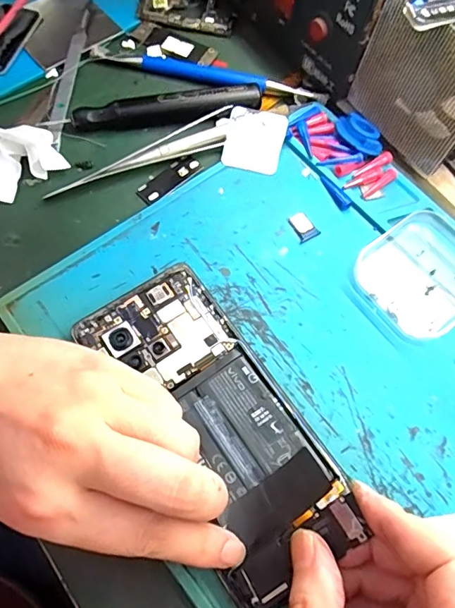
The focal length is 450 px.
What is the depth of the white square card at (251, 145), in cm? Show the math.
Endpoints: (216, 124), (284, 139)
True size ≈ 4.6 cm
Size in pixels = √((284 − 216)² + (139 − 124)²) = 70 px
Depth = focal length × true size / size in pixels = 450 × 4.6 / 70 = 29.6 cm
